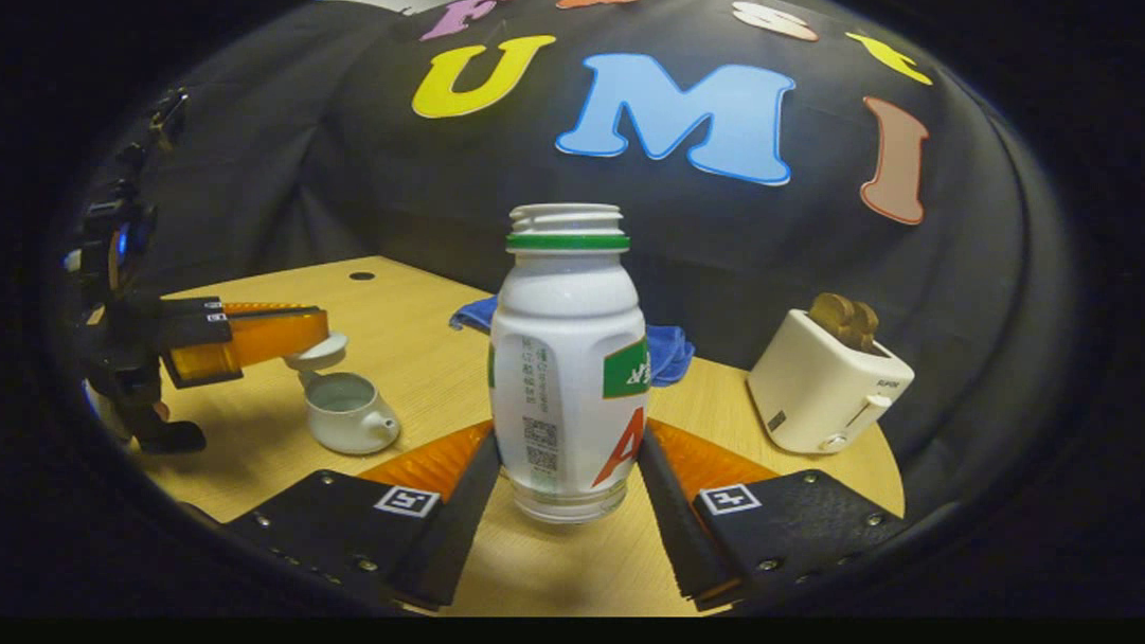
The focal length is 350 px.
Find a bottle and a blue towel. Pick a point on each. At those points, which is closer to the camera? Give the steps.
Bottle: at (567, 326), depth ≈ 9.7 cm
Blue towel: at (671, 347), depth ≈ 43.2 cm
Depths: 9.7 < 43.2
Closer to the camera: bottle
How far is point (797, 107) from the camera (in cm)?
31.8
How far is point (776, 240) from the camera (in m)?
0.410
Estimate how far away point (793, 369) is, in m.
0.313
